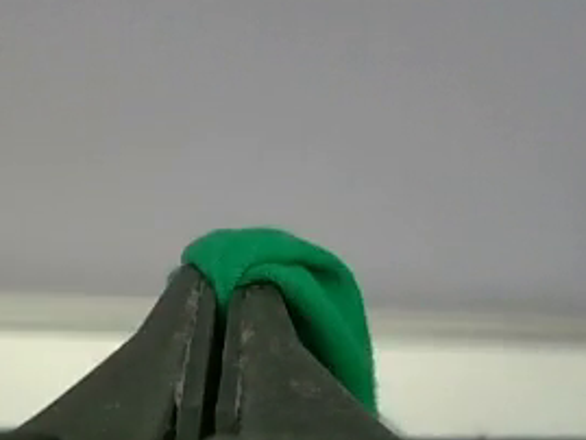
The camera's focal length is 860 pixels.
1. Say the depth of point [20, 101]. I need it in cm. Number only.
62.9
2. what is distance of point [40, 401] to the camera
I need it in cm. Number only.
73.6
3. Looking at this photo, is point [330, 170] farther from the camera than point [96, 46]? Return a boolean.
True
